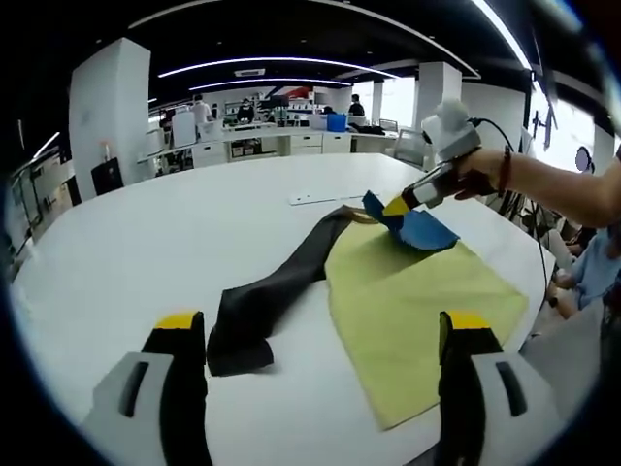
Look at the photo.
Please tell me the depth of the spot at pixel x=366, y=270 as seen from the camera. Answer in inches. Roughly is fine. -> approximately 13 inches
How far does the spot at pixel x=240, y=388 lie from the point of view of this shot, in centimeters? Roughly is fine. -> approximately 16 centimeters
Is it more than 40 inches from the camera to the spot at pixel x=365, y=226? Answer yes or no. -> no
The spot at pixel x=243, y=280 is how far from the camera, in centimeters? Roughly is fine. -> approximately 31 centimeters
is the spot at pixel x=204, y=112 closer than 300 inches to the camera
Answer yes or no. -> yes
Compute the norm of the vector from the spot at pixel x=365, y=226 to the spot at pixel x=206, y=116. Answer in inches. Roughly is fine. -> approximately 155 inches
